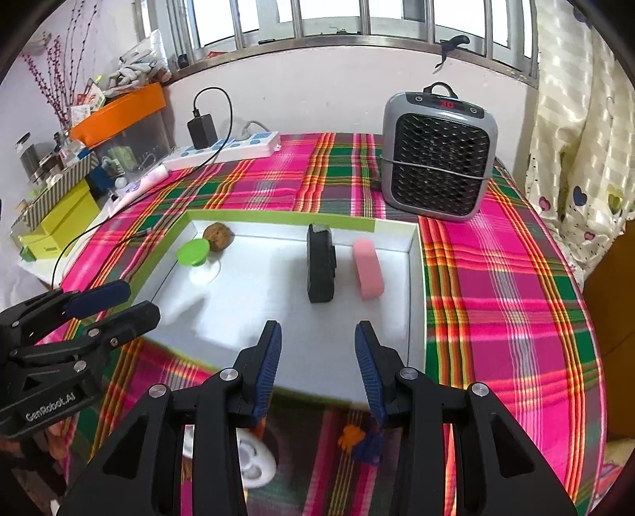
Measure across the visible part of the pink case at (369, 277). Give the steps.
Real size ≈ 4.8 cm
Opposite edges: (362, 239), (374, 298)
Apparent size = √((374 − 362)² + (298 − 239)²) = 60 px
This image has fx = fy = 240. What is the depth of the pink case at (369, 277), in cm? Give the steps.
Distance from the camera = focal length × real size ÷ apparent size = 240 × 4.8 ÷ 60 = 19.2 cm
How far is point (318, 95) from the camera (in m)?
0.438
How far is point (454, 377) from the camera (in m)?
0.140
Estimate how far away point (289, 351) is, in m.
0.167
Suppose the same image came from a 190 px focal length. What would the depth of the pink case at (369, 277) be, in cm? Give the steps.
Distance from the camera = focal length × real size ÷ apparent size = 190 × 4.8 ÷ 60 = 15.2 cm
